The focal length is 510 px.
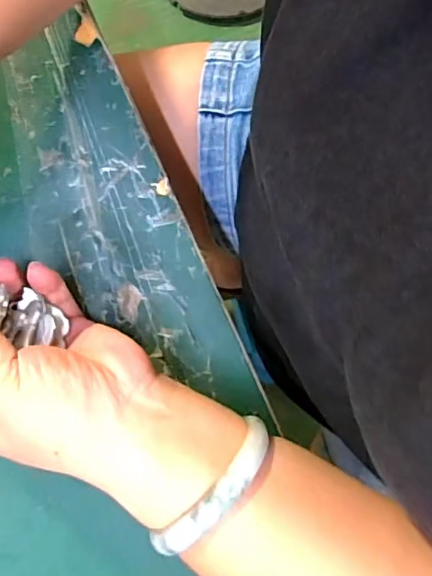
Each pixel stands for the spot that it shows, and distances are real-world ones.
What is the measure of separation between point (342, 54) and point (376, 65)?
0.045ft

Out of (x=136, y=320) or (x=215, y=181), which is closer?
(x=136, y=320)

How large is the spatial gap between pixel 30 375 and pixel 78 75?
180 millimetres

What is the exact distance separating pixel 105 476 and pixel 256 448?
6.4 centimetres

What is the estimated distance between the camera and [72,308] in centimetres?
28.0

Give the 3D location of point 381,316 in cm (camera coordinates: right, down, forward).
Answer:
(5.9, 0.6, 20.0)

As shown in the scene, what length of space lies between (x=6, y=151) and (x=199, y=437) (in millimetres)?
193

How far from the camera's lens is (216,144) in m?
0.413

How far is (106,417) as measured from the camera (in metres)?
0.228

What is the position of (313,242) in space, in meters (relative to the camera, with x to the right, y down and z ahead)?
(0.040, -0.022, 0.220)

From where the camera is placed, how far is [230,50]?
1.370ft

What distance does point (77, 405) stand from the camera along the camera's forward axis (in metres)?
0.225

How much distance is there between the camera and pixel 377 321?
8.00 inches

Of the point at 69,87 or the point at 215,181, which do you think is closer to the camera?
the point at 69,87

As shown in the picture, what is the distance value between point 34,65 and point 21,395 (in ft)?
0.639

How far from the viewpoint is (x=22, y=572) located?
309mm

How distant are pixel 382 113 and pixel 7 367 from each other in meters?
0.180

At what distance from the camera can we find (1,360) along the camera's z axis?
22.2 centimetres

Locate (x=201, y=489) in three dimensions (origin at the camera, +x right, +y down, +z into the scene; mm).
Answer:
(-8, 75, 228)

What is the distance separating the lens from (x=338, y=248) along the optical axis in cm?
20.9
